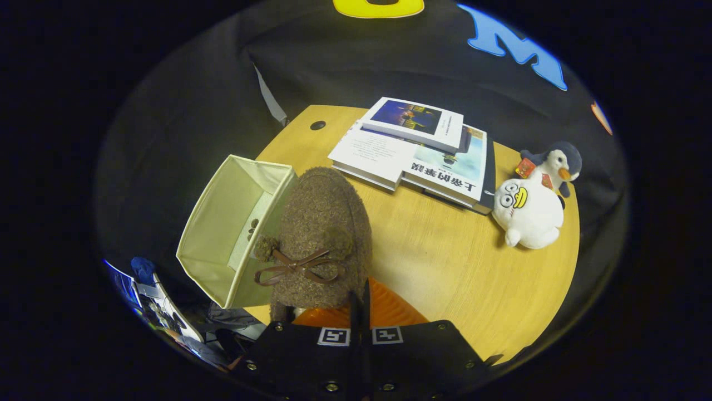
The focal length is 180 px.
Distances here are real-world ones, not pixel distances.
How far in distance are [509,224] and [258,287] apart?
18.90 inches

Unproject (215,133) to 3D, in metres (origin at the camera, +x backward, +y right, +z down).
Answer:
(-0.591, -0.700, -0.408)

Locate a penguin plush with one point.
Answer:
(559, 161)

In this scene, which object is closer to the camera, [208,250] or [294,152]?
[208,250]

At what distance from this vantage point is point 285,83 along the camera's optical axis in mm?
605

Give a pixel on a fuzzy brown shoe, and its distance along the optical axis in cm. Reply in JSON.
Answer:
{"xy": [322, 234], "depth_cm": 11.1}

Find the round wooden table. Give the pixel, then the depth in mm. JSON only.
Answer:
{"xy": [445, 267], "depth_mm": 314}

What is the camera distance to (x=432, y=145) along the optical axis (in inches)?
14.09

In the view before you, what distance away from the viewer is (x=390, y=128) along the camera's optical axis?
0.38m

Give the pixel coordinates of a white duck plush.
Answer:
(528, 211)

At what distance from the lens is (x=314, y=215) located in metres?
0.12

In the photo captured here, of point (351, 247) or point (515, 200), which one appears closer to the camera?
point (351, 247)

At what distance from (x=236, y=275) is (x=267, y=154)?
1.610ft

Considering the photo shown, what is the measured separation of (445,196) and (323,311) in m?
0.33

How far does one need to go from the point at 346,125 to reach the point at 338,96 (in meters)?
0.20

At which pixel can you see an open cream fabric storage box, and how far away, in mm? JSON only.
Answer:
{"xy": [213, 236], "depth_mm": 313}

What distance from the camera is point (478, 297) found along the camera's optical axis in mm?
268

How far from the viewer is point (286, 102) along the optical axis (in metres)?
0.73

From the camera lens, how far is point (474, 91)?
0.35 m

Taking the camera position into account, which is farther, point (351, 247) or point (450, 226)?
point (450, 226)

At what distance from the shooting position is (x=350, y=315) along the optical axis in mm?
84

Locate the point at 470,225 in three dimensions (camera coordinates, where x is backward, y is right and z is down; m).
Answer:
(-0.345, 0.237, 0.044)
